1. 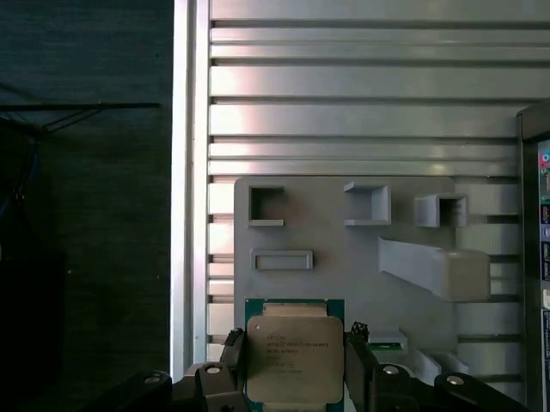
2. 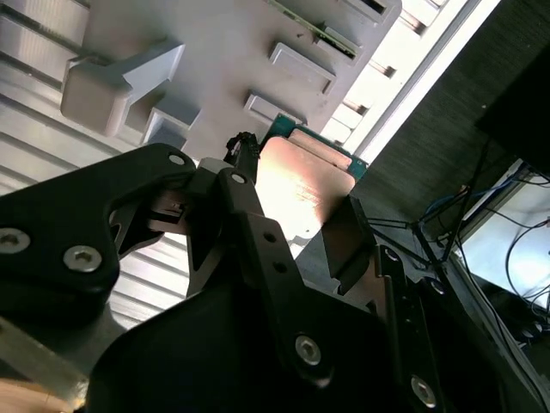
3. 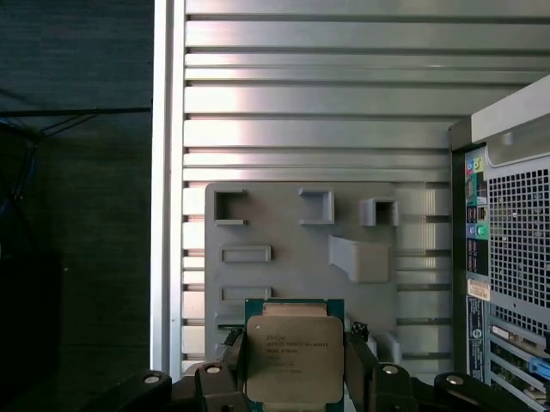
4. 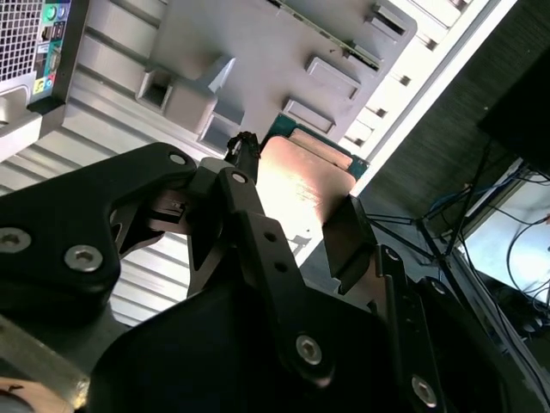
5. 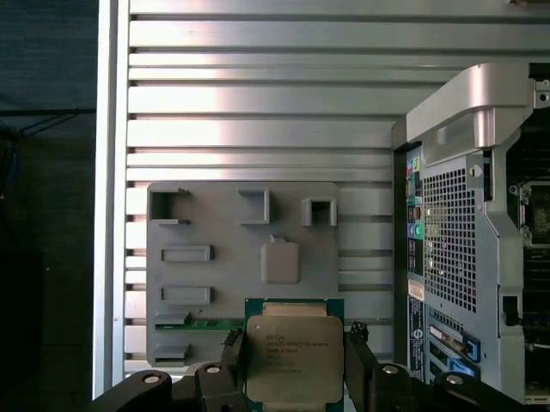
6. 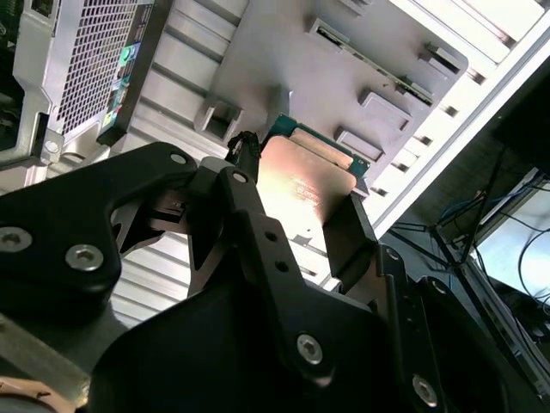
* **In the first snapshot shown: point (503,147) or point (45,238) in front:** point (503,147)
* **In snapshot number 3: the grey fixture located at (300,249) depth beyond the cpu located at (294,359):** 236mm
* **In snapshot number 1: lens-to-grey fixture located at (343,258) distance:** 332mm
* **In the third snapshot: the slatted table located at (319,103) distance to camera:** 398mm
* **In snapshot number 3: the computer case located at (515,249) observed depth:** 300mm
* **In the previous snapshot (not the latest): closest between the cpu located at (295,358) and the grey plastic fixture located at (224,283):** the cpu
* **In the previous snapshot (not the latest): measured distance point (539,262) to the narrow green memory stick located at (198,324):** 382mm
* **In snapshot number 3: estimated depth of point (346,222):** 388mm
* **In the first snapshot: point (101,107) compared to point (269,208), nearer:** point (269,208)
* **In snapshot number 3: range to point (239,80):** 400mm
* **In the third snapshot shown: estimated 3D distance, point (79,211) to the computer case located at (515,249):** 1304mm
